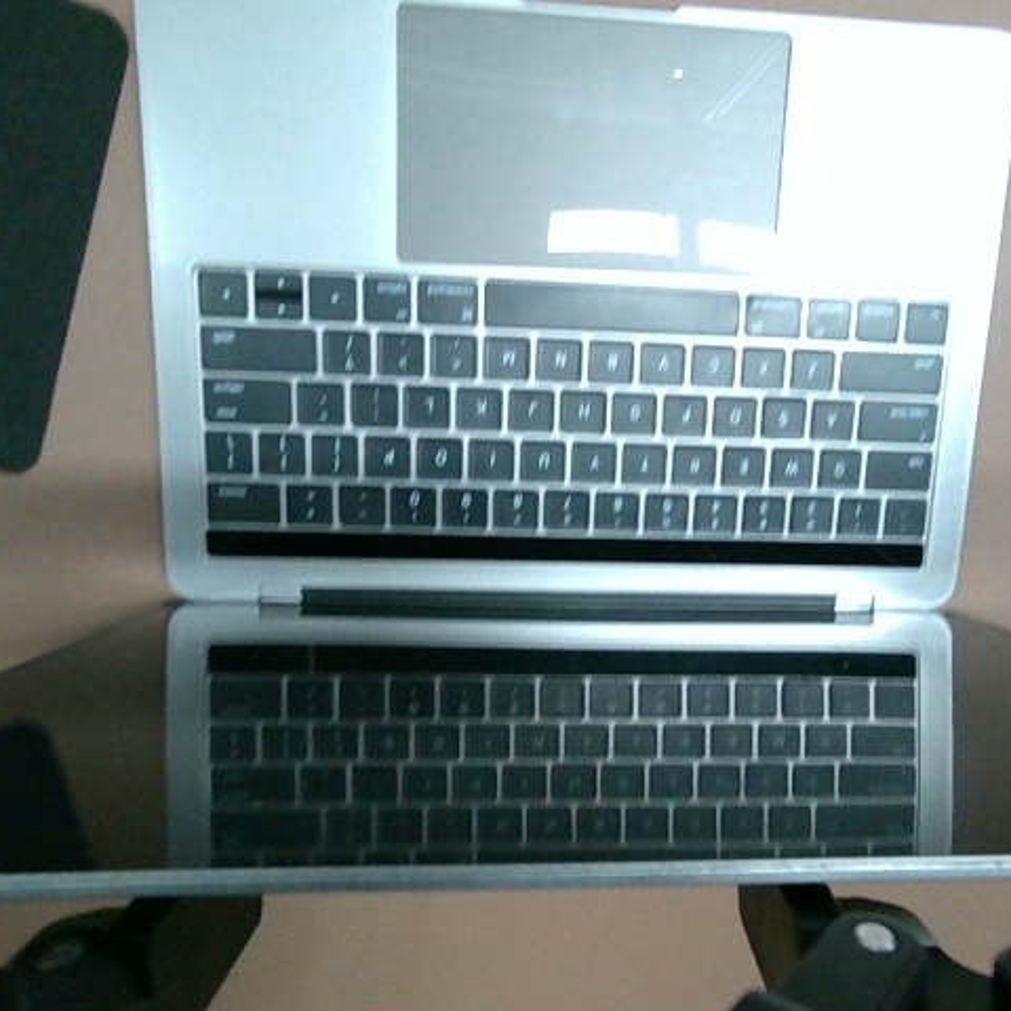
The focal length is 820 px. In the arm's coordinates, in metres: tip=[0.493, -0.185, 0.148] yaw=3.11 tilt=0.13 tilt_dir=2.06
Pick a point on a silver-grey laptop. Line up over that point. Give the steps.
Silver-grey laptop: at (554, 300)
Where the gripper would land: (502, 802)
Gap right in the picture ≈ 0.023 m
Gap up in the picture ≈ 0.111 m
Picture right, in the arm's axes = (cos(yaw), sin(yaw)) = (cos(3.11), sin(3.11)) = (-1.000, 0.032)
Picture up, in the arm's axes = (-sin(yaw), cos(yaw)) = (-0.032, -1.000)
Move = gap right · picture right + gap up · picture up = 0.023 · (-1.000, 0.032) + 0.111 · (-0.032, -1.000) = (-0.027, -0.110) m
Target = tip + move = (0.493, -0.185) + (-0.027, -0.110) = (0.466, -0.295) m
Length of the move = √((-0.027)² + (-0.110)²) = 0.113 m
Lined up already (within 0.02 m)? 0.113 ≥ 0.02, so no
